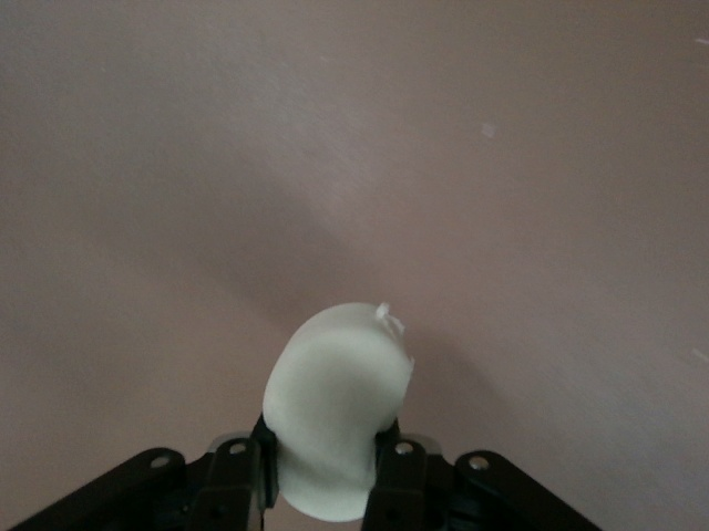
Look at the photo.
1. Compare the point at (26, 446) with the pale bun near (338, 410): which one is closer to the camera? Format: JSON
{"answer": "pale bun near (338, 410)"}
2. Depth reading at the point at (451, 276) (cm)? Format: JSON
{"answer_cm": 24.3}
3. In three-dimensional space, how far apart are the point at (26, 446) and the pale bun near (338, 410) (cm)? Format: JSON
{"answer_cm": 28.1}
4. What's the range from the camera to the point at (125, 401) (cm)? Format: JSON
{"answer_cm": 27.6}
